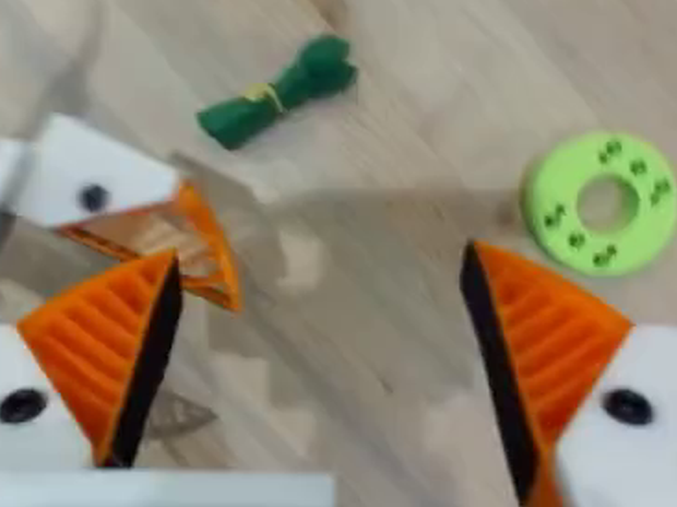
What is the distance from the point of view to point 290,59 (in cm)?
42.0

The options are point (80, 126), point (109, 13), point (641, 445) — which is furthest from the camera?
point (109, 13)

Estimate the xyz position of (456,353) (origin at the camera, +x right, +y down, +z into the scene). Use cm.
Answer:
(7.5, 6.3, 43.7)

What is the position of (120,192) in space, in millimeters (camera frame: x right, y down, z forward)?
(-79, -22, 241)

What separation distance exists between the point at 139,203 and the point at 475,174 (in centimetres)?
24.7

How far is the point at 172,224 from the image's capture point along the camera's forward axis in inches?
16.59

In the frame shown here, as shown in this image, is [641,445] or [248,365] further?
[248,365]

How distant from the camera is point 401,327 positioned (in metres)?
0.435

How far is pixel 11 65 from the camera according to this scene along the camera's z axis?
41.2 centimetres

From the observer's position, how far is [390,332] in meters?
0.434

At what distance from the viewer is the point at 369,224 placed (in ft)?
1.408

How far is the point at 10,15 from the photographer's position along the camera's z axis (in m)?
0.410

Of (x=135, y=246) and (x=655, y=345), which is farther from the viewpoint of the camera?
(x=135, y=246)

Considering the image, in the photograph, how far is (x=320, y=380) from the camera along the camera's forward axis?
435mm

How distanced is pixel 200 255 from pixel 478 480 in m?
0.229

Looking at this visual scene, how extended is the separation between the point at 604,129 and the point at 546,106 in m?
0.039

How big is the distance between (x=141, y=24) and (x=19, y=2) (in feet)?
0.255
